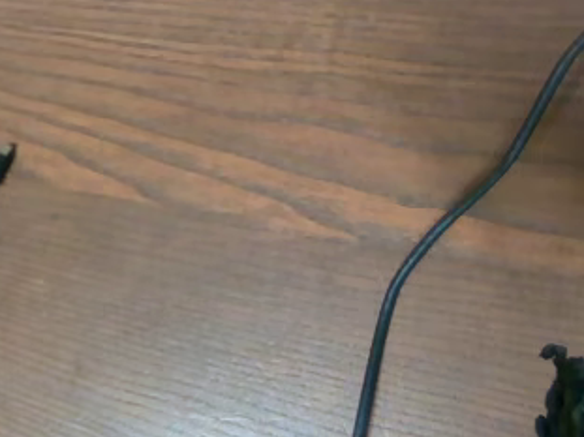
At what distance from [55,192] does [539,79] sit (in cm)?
24.3

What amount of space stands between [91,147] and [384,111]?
154 mm

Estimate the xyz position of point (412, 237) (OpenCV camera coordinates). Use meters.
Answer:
(0.051, 0.008, 0.274)

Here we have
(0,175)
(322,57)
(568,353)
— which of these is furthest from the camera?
(0,175)

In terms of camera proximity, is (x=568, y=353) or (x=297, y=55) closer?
(x=568, y=353)

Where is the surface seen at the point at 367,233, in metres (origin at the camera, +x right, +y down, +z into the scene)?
(0.033, 0.007, 0.279)

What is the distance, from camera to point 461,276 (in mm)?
267

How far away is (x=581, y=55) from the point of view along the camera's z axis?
0.902ft

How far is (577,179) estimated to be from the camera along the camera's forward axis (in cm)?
26.5

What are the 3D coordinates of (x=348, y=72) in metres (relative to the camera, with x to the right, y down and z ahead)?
(0.026, -0.070, 0.296)

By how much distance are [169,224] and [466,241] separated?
0.138 m

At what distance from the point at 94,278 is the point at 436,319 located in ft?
0.545

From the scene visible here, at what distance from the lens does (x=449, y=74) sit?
11.23 inches

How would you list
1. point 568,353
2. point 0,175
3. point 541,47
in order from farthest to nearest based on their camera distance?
1. point 0,175
2. point 541,47
3. point 568,353

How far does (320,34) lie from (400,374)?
0.164 m

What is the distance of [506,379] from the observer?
25.6cm

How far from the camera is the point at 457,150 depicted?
278 mm

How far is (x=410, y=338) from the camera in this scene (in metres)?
0.267

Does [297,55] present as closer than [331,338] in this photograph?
No

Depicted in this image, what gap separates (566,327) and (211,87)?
0.194 m

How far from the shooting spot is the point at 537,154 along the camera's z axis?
10.65 inches

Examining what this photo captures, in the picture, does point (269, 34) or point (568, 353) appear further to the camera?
point (269, 34)

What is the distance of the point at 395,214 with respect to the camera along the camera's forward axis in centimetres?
27.8
